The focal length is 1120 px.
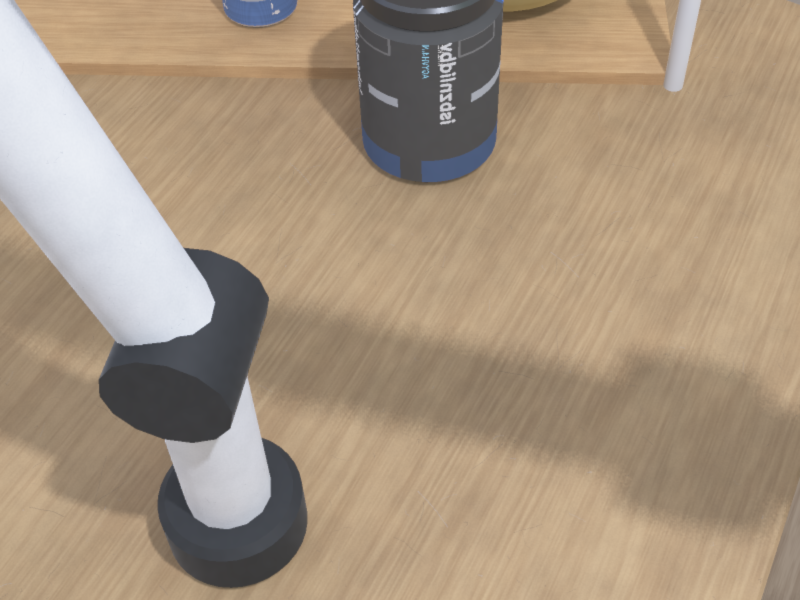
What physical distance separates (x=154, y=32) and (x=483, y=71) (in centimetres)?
27.4

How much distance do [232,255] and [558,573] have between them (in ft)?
0.89

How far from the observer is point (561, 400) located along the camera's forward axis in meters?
0.60

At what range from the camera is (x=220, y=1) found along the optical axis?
0.82 meters

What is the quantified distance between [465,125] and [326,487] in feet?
0.77

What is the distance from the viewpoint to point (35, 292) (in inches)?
25.77

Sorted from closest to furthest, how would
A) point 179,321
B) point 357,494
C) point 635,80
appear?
1. point 179,321
2. point 357,494
3. point 635,80

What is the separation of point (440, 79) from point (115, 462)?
0.903ft

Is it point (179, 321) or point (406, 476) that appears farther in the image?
point (406, 476)

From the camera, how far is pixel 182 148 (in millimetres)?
730

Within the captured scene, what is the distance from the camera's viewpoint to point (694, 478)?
0.56m

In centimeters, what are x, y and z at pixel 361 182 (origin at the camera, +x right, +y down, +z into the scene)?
(-2.4, -7.4, 70.5)

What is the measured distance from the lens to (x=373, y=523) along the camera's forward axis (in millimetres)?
552

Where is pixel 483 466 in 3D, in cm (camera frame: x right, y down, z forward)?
(4.3, 8.5, 57.1)

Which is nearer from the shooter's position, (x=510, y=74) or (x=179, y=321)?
(x=179, y=321)

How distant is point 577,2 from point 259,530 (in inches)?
18.60

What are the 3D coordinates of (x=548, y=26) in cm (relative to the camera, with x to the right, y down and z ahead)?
(10.4, -19.2, 78.6)

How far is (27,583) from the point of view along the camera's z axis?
53.7cm

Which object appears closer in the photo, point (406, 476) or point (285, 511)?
point (285, 511)

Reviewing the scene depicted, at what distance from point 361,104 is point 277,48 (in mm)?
122

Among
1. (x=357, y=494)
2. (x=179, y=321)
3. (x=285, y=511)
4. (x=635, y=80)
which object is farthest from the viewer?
(x=635, y=80)

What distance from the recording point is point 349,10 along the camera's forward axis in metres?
0.80

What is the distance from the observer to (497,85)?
2.215ft
